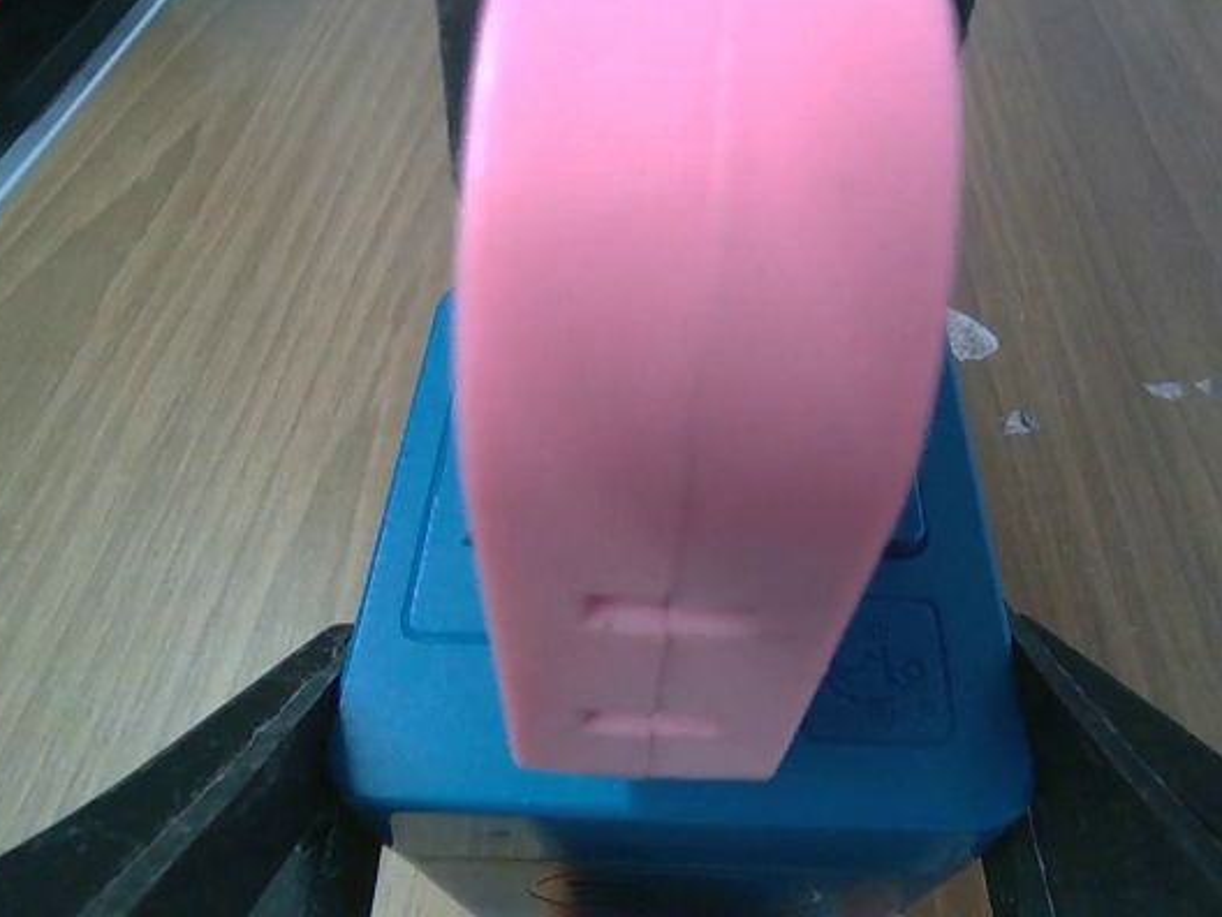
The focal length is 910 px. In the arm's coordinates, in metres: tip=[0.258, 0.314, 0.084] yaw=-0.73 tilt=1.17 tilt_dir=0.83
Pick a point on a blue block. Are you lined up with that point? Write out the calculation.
Blue block: pixel (903, 776)
Where the gripper would land if it went straight down: (677, 676)
Offset right in the picture ≈ 0.019 m
Offset up in the picture ≈ -0.015 m
Picture right, in the arm's axes = (cos(yaw), sin(yaw)) = (cos(-0.73), sin(-0.73)) = (0.745, -0.667)
Picture up, in the arm's axes = (-sin(yaw), cos(yaw)) = (0.667, 0.745)
Move = offset right * picture right + offset up * picture up = 0.019 * (0.745, -0.667) + (-0.015) * (0.667, 0.745) = (0.004, -0.024) m
New position = tip + move = (0.258, 0.314) + (0.004, -0.024) = (0.262, 0.290) m
Length of the move = sqrt(0.004^2 + (-0.024)^2) = 0.024 m
Lined up (within 0.02 m)? 0.024 >= 0.02, so no
